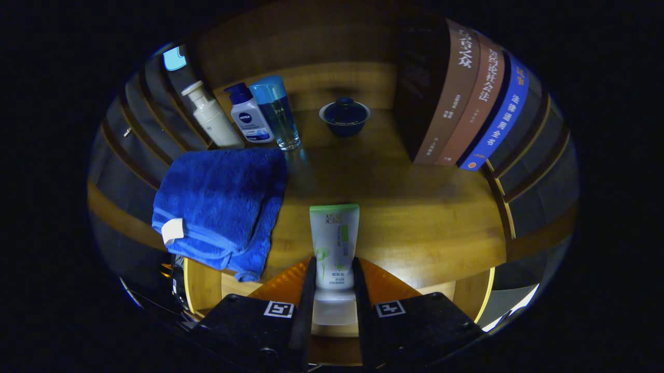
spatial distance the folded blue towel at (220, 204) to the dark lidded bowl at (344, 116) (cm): 19.9
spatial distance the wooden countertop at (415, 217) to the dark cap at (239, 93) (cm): 29.9
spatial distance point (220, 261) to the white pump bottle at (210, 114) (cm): 22.8
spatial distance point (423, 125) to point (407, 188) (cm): 9.6
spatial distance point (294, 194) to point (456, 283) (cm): 24.8
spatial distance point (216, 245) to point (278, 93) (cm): 20.6
